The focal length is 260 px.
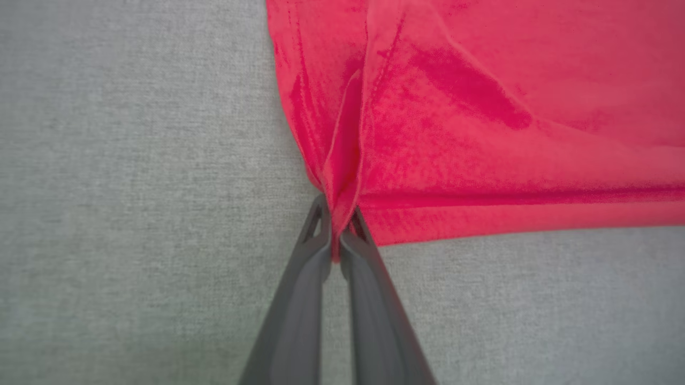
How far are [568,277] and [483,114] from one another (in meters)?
0.098

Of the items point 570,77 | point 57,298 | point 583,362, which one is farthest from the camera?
point 570,77

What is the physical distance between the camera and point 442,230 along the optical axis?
12.7 cm

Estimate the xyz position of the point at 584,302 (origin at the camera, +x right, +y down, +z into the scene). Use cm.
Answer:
(12.9, 6.4, 13.3)

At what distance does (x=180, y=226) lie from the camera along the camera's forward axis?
11.2 cm

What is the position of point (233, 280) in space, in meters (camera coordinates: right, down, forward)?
(-0.046, 0.042, 0.111)

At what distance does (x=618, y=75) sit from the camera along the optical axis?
166 millimetres

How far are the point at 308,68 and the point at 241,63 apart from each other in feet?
0.115

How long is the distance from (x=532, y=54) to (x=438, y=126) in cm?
9.0

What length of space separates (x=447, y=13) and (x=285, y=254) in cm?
16.6

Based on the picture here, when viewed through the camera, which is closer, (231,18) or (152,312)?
(152,312)

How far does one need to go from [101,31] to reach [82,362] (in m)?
0.159

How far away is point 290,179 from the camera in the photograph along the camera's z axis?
12.3cm

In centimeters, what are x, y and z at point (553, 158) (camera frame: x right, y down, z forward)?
(11.3, -1.4, 13.7)

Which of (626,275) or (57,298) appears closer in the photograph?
(57,298)

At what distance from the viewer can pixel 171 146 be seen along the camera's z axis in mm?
119

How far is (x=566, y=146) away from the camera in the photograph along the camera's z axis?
0.141 m

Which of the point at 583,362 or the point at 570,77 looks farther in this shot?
the point at 570,77

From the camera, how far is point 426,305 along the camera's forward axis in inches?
4.73

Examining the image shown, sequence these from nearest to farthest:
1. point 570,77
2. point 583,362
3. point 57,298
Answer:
1. point 57,298
2. point 583,362
3. point 570,77

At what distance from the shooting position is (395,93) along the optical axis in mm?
137

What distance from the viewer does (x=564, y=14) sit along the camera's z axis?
0.172 meters

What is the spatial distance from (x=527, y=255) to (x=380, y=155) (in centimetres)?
9.2
